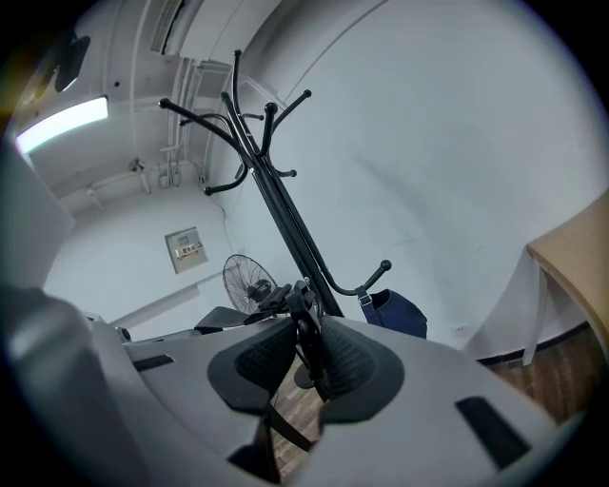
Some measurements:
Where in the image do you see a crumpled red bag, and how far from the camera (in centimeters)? The camera can't see the crumpled red bag from here.
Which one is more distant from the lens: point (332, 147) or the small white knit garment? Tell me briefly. I don't see a small white knit garment.
